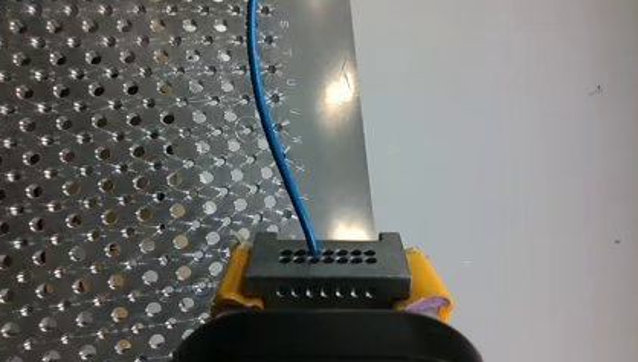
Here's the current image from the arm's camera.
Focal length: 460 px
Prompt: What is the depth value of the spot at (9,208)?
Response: 27.3 cm

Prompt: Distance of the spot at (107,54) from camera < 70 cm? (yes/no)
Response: Yes

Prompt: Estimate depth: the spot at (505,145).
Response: 36.1 cm

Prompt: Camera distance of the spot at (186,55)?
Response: 30.4 cm

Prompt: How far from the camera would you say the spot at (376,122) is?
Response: 33.6 cm

